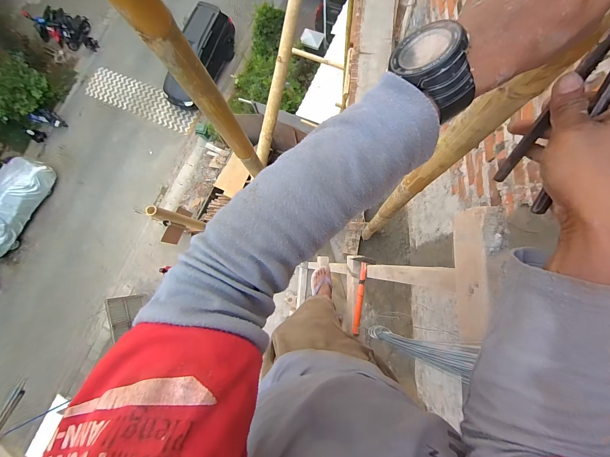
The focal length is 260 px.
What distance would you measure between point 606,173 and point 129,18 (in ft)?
1.942

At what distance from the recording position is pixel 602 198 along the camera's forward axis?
0.183m

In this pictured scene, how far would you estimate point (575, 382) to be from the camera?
0.689 ft

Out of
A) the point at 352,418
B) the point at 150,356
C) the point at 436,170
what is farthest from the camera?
the point at 436,170

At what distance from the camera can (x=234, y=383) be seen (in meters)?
0.151

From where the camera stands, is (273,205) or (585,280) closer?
(273,205)

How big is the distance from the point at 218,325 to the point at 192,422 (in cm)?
4.8

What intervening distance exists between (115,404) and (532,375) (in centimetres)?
31.0

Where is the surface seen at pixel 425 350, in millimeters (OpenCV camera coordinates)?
(201, 204, 435)

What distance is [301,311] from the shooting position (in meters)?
0.771

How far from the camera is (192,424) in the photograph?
0.427 ft

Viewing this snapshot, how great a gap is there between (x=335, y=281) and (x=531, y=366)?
5.906 feet

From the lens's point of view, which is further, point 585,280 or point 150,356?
point 585,280

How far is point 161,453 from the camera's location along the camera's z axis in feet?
0.395

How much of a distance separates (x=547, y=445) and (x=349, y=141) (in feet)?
1.008

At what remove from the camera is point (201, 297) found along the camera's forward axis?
16.6cm

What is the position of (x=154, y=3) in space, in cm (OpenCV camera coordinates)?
(-23.0, -34.3, 39.8)

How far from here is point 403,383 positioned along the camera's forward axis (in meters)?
1.997

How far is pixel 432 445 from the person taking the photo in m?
0.292

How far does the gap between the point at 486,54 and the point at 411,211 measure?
205.8cm

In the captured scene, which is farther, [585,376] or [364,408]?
[364,408]

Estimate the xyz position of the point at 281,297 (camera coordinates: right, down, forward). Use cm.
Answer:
(-20.0, 57.6, 218.7)

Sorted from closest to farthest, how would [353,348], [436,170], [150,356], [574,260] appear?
1. [150,356]
2. [574,260]
3. [353,348]
4. [436,170]
